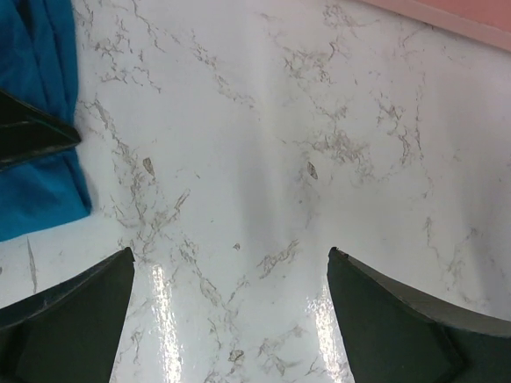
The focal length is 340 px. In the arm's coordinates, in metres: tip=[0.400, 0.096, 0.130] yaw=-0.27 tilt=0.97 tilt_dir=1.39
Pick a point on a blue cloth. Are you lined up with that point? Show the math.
Blue cloth: pixel (17, 41)
Spot straight below the gripper: (250, 253)
Gap right in the image ≈ -0.184 m
Gap up in the image ≈ 0.171 m
Image right, in the arm's axes = (cos(yaw), sin(yaw)) = (cos(-0.27), sin(-0.27)) = (0.964, -0.267)
Image up, in the arm's axes = (-sin(yaw), cos(yaw)) = (0.267, 0.964)
Move = gap right × image right + gap up × image up = -0.184 × (0.964, -0.267) + 0.171 × (0.267, 0.964) = (-0.132, 0.214) m
New position = tip + move = (0.400, 0.096) + (-0.132, 0.214) = (0.268, 0.310) m
Length of the move = √((-0.132)² + 0.214²) = 0.251 m
Lined up (within 0.02 m)? 0.251 ≥ 0.02, so no
